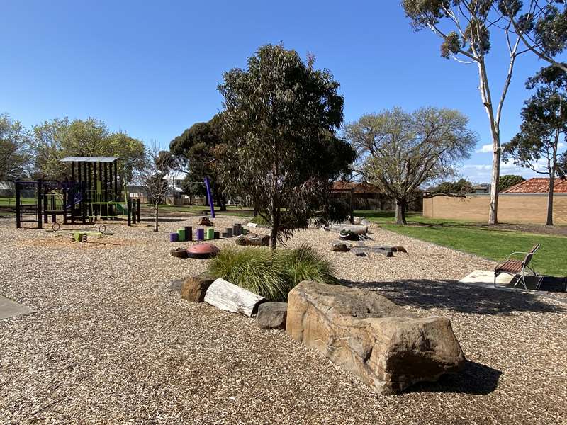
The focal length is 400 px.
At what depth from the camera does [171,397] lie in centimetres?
324

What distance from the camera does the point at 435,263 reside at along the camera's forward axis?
35.6ft

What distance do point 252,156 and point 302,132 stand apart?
864mm

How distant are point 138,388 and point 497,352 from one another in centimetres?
376

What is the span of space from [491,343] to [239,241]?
9.51m

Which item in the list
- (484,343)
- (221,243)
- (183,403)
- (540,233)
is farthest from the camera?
(540,233)

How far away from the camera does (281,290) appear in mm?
5781

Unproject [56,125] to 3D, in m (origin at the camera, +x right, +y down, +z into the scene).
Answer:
(-19.97, -7.70, 35.00)

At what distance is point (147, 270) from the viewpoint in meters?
8.55

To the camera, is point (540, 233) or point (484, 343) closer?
point (484, 343)

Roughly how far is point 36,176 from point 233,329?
1670 inches

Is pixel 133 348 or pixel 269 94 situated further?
pixel 269 94

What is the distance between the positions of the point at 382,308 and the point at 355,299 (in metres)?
0.30

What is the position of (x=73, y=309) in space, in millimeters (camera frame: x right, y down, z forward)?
(-2982, 1373, 5648)

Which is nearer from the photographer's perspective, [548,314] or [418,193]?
[548,314]

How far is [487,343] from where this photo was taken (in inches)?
184

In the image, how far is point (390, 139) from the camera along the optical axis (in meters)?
29.1

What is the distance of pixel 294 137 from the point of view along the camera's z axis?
6.20 meters

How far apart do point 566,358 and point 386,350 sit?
97.9 inches

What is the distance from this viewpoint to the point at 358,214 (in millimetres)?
37312

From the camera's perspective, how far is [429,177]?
26.8 m

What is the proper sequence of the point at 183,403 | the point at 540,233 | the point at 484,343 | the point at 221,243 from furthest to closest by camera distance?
the point at 540,233
the point at 221,243
the point at 484,343
the point at 183,403

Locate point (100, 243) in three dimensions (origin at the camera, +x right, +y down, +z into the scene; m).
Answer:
(-5.87, 0.99, 12.80)
